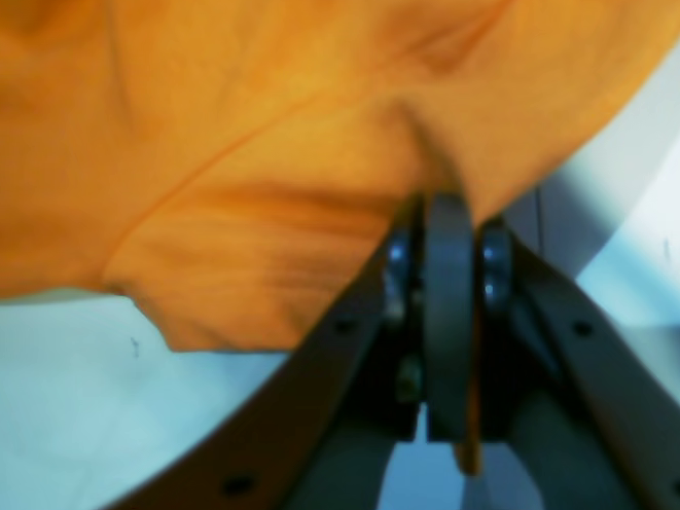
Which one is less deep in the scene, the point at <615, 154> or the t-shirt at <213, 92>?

the point at <615, 154>

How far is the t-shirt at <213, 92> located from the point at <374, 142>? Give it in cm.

about 4.9 cm

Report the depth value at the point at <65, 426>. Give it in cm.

about 22.8 cm

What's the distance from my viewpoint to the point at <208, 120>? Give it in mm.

about 159 mm

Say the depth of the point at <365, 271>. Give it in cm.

about 10.0 cm

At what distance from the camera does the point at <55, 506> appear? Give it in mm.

about 237 mm

